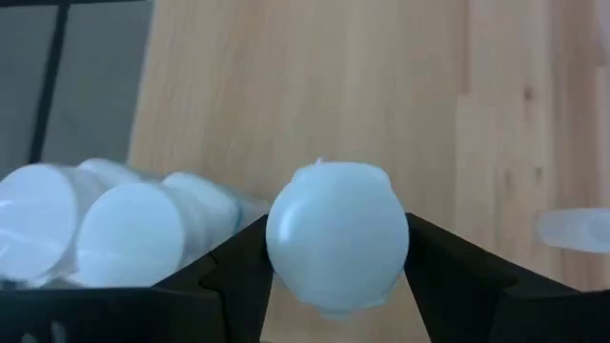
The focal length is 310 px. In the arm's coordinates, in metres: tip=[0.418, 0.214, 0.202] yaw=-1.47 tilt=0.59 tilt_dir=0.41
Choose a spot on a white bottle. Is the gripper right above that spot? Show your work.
White bottle: pixel (338, 239)
Going straight down, the gripper lands at: (336, 228)
Error right in the picture ≈ 0.004 m
Error up in the picture ≈ -0.004 m
Picture right, in the arm's axes = (cos(yaw), sin(yaw)) = (cos(-1.47), sin(-1.47)) = (0.101, -0.995)
Picture up, in the arm's axes = (-sin(yaw), cos(yaw)) = (0.995, 0.101)
Move = error right * picture right + error up * picture up = 0.004 * (0.101, -0.995) + (-0.004) * (0.995, 0.101) = (-0.004, -0.004) m
New position = tip + move = (0.418, 0.214) + (-0.004, -0.004) = (0.414, 0.210) m
Distance to move = sqrt((-0.004)^2 + (-0.004)^2) = 0.006 m
Lined up (within 0.02 m)? 0.006 < 0.02, so yes
